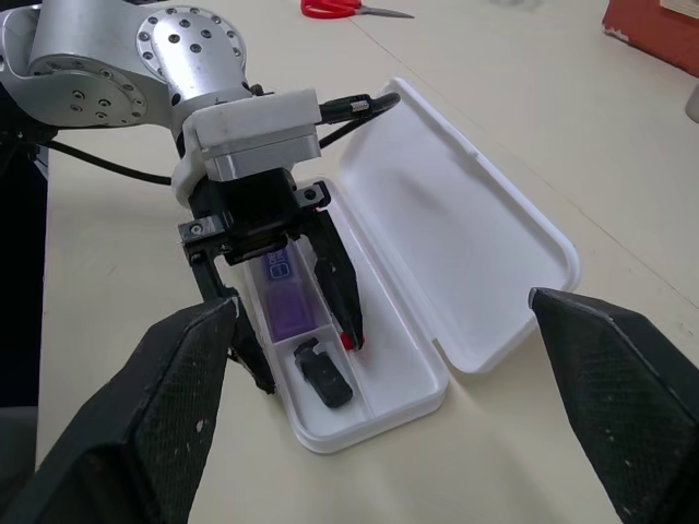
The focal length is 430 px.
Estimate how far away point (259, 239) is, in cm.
22.0
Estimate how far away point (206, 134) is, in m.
0.15
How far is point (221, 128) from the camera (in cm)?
15.5
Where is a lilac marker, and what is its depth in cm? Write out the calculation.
Pixel: (289, 313)
Opposite edges: (265, 300), (302, 287)
Size in pixels = √((302 - 265)² + (300 - 287)²) = 39 px
Real size ≈ 2.4 cm
Depth = focal length × real size / size in pixels = 430 × 2.4 / 39 = 26.5 cm
